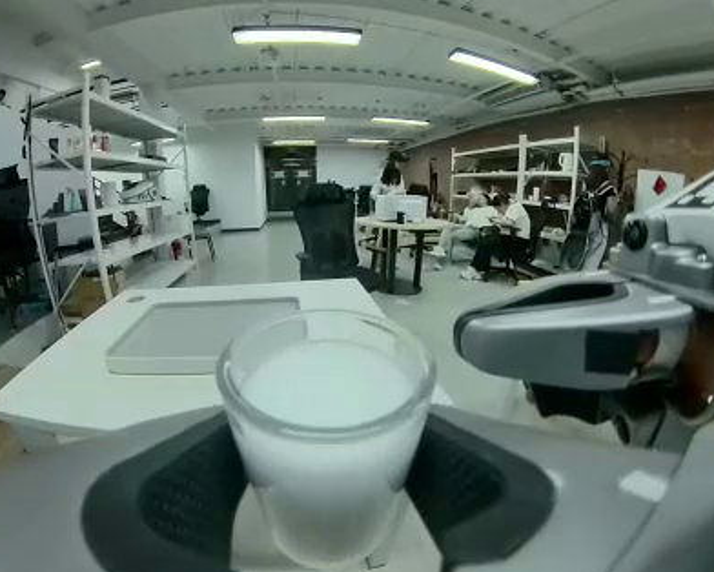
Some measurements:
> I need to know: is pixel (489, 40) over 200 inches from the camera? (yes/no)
No.
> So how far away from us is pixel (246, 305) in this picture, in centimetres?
57.6 centimetres.
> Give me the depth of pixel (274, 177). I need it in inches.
195.0 inches.
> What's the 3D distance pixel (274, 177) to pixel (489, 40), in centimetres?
416.2 centimetres.
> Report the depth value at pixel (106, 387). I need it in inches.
12.4 inches.
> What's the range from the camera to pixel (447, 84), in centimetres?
346.7 centimetres.
